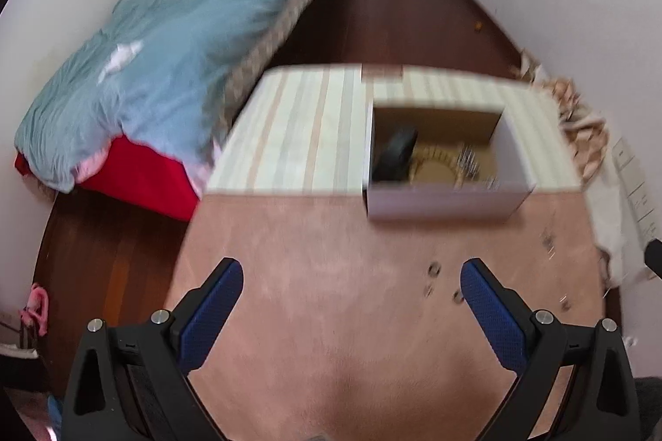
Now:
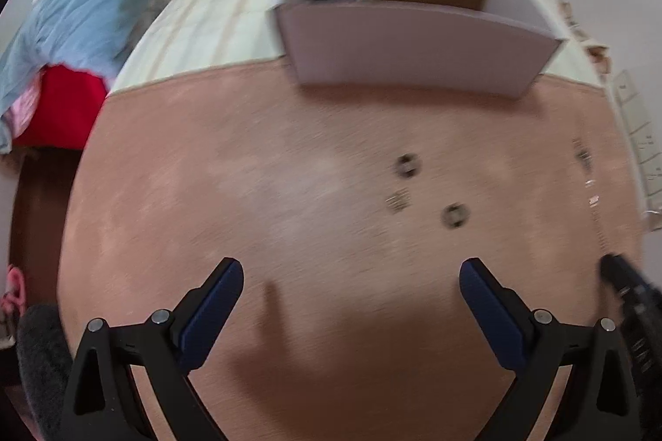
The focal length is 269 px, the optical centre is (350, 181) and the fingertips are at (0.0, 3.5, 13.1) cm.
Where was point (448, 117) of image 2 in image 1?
[459, 238]
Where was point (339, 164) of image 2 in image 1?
[395, 269]
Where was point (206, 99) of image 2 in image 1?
[304, 219]
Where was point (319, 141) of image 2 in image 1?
[382, 255]
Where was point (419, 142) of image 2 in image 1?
[441, 254]
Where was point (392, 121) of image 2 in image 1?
[426, 242]
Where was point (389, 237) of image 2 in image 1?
[422, 310]
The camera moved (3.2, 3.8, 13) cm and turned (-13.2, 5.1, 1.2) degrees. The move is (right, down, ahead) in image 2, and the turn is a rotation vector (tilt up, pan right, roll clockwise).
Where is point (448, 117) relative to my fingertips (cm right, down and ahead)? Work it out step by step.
In image 1: (459, 238)
Lens distortion: too large to triangulate
Estimated depth: about 17.2 cm
Right of the camera: about 6.7 cm
Down from the camera: about -4.4 cm
Offset = (right, down, depth) - fingertips = (6.7, -4.4, 17.2) - (0.0, 3.5, 13.1) = (6.7, -7.9, 4.1) cm
If I closed now, would that point be between the fingertips? no
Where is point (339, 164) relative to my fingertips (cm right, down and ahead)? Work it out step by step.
In image 1: (395, 269)
Lens distortion: too large to triangulate
Estimated depth: about 16.2 cm
Right of the camera = (x - centre x) * depth / focal length = (339 - 350) * 16.2 / 269 = -0.7 cm
Down from the camera = (y - centre y) * depth / focal length = (164 - 181) * 16.2 / 269 = -1.0 cm
Offset = (right, down, depth) - fingertips = (-0.7, -1.0, 16.2) - (0.0, 3.5, 13.1) = (-0.7, -4.5, 3.1) cm
If I closed now, would that point be between the fingertips? no
